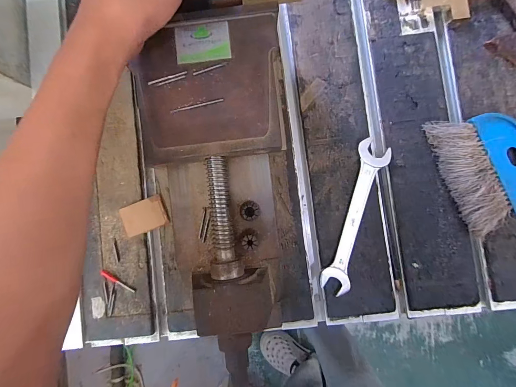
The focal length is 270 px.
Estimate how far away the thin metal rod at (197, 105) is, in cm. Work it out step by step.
Opposite edges: (170, 112), (224, 99)
True span parallel to the image plane ~ 5.0 cm
Apparent span = sqrt((224 - 170)**2 + (112 - 99)**2) = 56 px
Distance from the camera = focal length * true span / apparent span = 270 * 5.0 / 56 = 24.1 cm
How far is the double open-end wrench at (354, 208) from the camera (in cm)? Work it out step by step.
Opposite edges: (368, 137), (324, 287)
True span parallel to the image plane ~ 19.3 cm
Apparent span = sqrt((368 - 324)**2 + (287 - 137)**2) = 156 px
Distance from the camera = focal length * true span / apparent span = 270 * 19.3 / 156 = 33.4 cm
